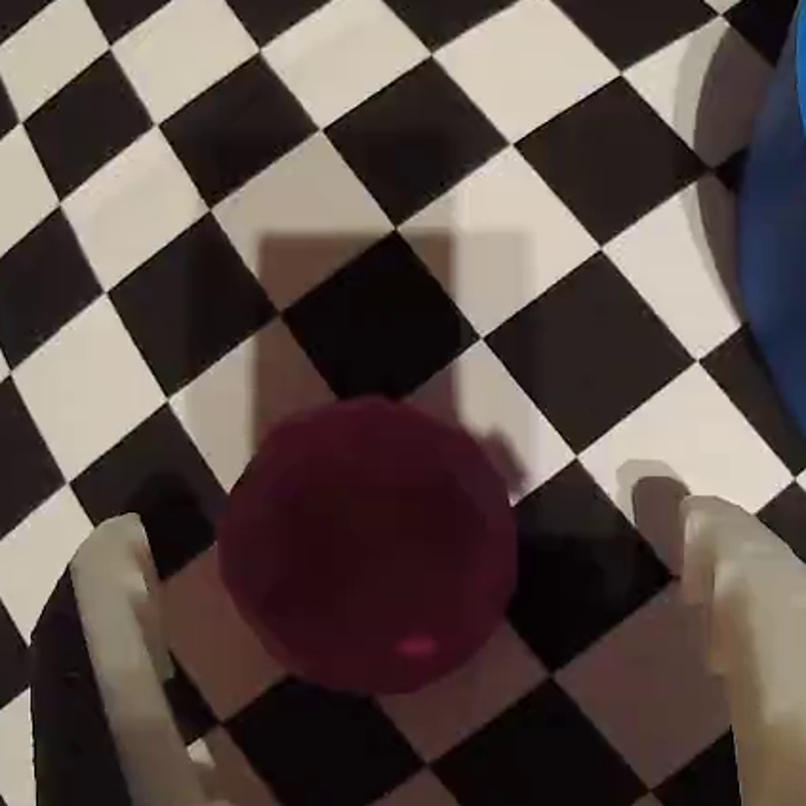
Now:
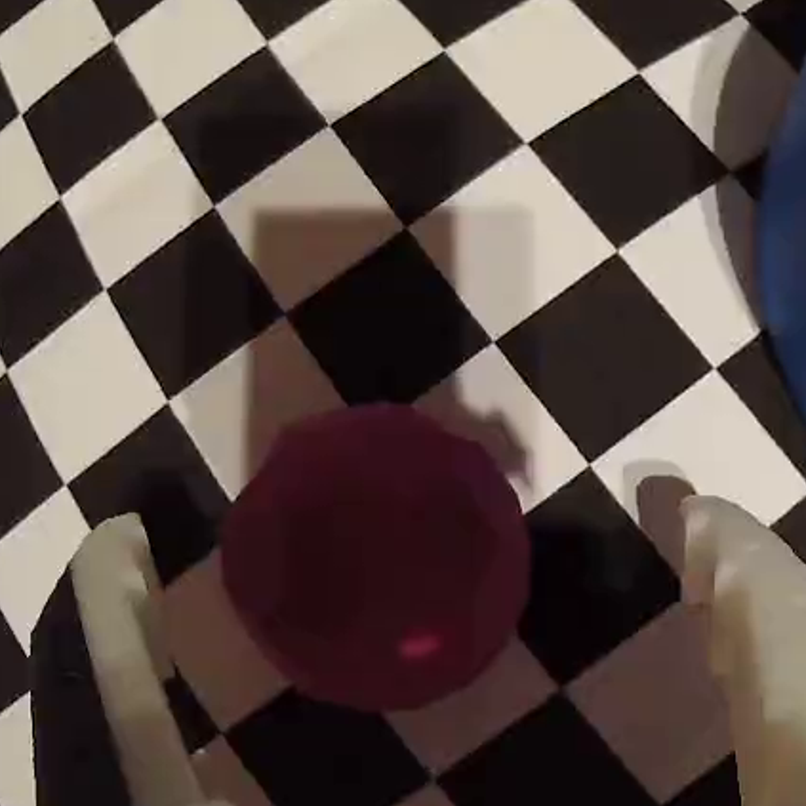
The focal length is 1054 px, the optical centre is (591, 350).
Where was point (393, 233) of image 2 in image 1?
[383, 233]
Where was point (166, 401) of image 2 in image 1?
[165, 399]
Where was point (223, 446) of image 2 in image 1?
[221, 444]
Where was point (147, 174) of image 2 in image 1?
[145, 180]
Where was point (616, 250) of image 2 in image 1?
[600, 248]
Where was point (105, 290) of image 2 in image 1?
[106, 293]
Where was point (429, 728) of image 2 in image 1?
[421, 711]
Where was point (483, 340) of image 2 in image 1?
[472, 337]
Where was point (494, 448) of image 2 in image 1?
[483, 441]
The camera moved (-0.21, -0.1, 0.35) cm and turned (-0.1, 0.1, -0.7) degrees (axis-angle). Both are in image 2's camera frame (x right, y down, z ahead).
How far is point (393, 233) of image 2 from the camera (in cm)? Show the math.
In image 1: (383, 233)
Lens distortion: small
With the camera's turn undone = (383, 233) rotated by (0.1, -0.1, 0.7) degrees = (383, 229)
Disparity in x = 383 - 393 = -10 px
Pixels from centre = 383 - 591 = -208 px
Depth = (focal length * move right - pixels from centre * move ahead) / disparity = (1054 * (-0.21) - (-208) * 0.35) / (-10) = (-221.34 - (-72.8)) / (-10) = -148.54 / (-10) = 14.9 cm
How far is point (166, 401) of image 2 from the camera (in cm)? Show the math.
In image 1: (165, 399)
Lens distortion: too large to triangulate
Estimated depth ~ 13.2 cm
